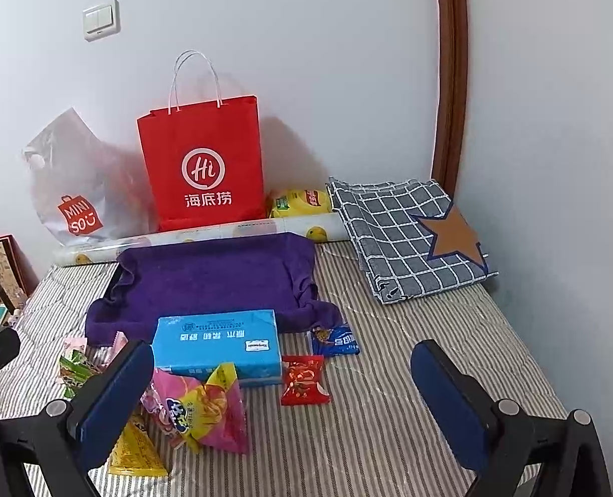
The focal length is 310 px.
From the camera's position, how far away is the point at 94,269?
1.765 feet

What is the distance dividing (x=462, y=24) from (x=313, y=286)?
68.8cm

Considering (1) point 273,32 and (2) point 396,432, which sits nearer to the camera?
(2) point 396,432

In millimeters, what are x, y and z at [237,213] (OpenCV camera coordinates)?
(-138, -70, 612)

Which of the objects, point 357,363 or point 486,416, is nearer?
point 486,416

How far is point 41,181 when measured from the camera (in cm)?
43.1

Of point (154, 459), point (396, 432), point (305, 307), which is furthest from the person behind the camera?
point (305, 307)

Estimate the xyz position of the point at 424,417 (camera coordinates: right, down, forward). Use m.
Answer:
(0.146, 0.200, 0.312)

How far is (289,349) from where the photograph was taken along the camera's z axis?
0.41m

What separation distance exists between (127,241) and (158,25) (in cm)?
47.1

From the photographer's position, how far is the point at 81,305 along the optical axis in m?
0.45

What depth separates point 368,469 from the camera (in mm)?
263

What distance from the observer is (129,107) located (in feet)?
1.82

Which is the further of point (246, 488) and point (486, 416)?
point (246, 488)

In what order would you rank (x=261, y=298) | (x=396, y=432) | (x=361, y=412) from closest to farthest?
1. (x=396, y=432)
2. (x=361, y=412)
3. (x=261, y=298)

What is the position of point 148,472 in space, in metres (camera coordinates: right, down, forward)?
(-0.165, 0.242, 0.234)

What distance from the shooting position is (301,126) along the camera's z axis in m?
0.66

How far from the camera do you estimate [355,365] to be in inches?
15.08

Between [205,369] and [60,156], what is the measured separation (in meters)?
0.46

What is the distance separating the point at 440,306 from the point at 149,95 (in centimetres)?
71.1

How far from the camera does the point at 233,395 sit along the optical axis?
302 mm

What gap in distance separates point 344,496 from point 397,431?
0.321ft

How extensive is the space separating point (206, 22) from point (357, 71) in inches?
13.73
